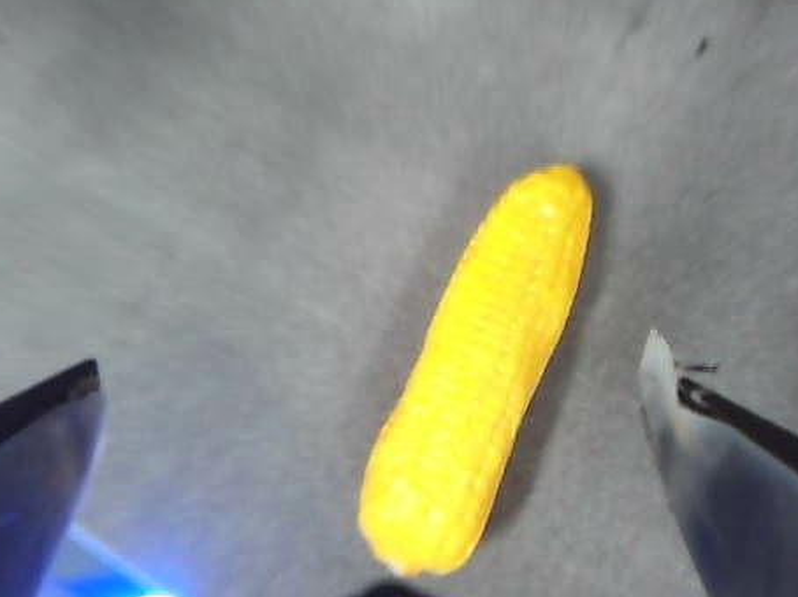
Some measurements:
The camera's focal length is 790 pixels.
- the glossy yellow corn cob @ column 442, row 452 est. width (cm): 3.6
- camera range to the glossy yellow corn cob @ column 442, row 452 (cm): 22.6
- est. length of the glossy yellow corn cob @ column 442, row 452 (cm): 13.6
